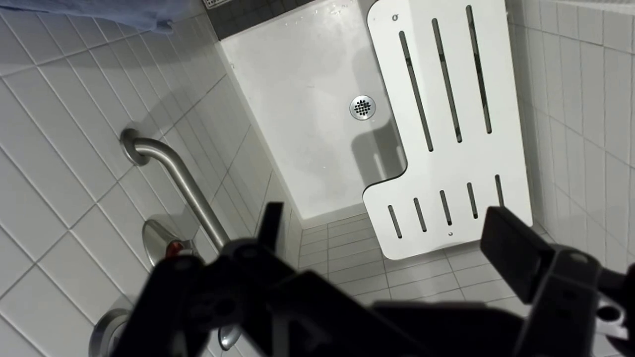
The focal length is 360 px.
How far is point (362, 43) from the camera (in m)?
1.495
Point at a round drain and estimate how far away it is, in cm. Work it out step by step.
Pixel: (362, 104)
Opposite edges: (353, 116), (371, 99)
Apparent span = √((371 − 353)² + (116 − 99)²) = 25 px
Actual span ≈ 11.0 cm
Depth = focal length × actual span / apparent span = 360 × 11.0 / 25 = 158.4 cm
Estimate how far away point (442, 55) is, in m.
1.045
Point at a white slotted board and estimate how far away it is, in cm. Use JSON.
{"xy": [466, 161], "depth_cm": 119.6}
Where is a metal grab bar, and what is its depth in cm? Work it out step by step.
Pixel: (142, 148)
Opposite edges: (126, 129), (226, 231)
Apparent span = √((226 − 126)² + (231 − 129)²) = 143 px
Actual span ≈ 31.3 cm
Depth = focal length × actual span / apparent span = 360 × 31.3 / 143 = 78.8 cm
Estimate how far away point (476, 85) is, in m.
1.066
